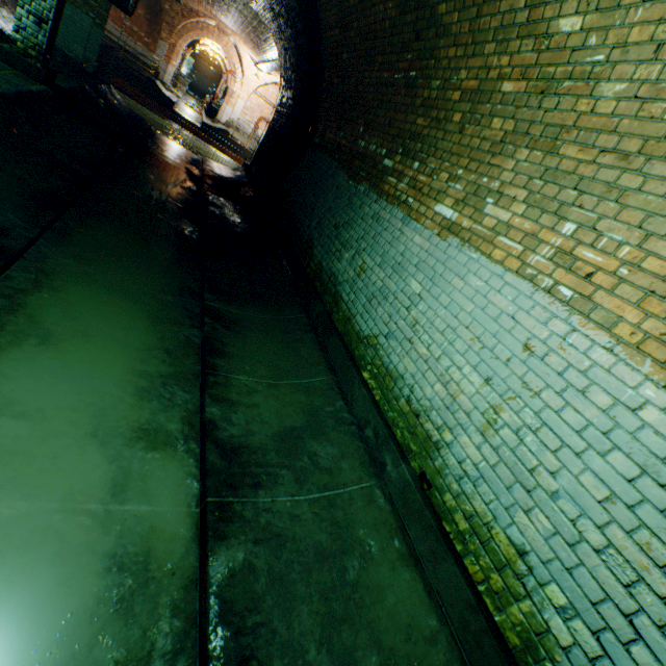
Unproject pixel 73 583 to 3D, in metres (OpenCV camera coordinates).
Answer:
(-1.24, 1.20, 1.59)

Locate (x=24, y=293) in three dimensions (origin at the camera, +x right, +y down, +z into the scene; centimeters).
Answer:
(-254, -32, 274)

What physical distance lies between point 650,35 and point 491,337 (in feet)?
6.58

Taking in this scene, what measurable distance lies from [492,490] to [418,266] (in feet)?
6.98

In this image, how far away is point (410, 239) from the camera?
3674 millimetres

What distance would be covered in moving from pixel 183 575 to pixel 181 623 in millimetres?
216

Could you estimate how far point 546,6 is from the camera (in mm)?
2525

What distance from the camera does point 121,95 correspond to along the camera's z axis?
63.0 ft

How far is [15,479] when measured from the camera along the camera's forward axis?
1.77 meters

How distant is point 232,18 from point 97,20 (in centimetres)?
911

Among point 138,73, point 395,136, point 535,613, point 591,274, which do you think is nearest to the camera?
point 535,613

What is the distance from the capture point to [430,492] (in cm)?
255

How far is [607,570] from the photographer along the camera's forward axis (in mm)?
1671

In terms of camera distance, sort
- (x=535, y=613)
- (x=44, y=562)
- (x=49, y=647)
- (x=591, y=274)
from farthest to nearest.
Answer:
(x=591, y=274) > (x=535, y=613) > (x=44, y=562) > (x=49, y=647)

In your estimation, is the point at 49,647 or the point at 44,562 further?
the point at 44,562

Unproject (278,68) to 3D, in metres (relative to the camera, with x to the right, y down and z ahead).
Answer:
(-2.59, -12.53, 15.76)

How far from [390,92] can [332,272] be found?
269 centimetres

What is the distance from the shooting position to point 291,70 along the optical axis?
991 cm

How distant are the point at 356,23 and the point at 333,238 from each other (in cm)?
365

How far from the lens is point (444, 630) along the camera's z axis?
2.00 meters

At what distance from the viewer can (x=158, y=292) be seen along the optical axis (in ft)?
12.7

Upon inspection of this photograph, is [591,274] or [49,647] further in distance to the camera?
[591,274]

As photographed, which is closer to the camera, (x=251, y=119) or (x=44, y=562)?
(x=44, y=562)
